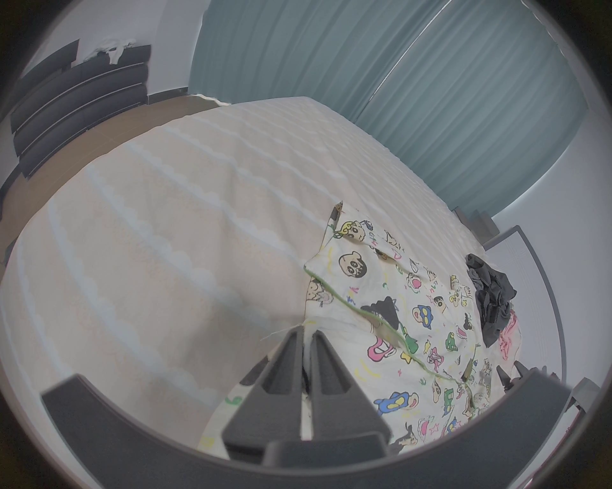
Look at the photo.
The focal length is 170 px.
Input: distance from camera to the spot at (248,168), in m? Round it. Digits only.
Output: 0.23
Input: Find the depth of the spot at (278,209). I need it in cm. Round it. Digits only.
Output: 21
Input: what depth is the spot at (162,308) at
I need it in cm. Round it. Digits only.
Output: 10
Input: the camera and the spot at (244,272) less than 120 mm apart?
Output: no
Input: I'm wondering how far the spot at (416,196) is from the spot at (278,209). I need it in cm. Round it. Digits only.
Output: 64
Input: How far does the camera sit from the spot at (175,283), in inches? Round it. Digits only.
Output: 5
